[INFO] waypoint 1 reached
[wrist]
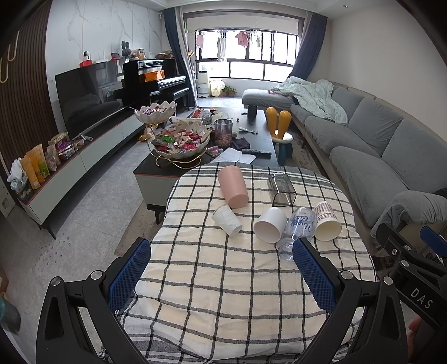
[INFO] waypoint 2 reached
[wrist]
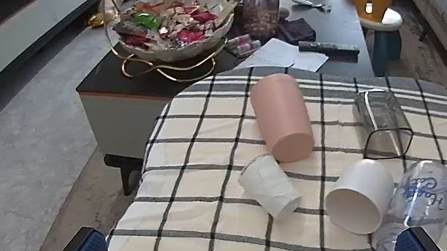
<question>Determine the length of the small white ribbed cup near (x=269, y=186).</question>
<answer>Taking its longest dimension, the small white ribbed cup near (x=269, y=186) measures about 72 millimeters.</answer>
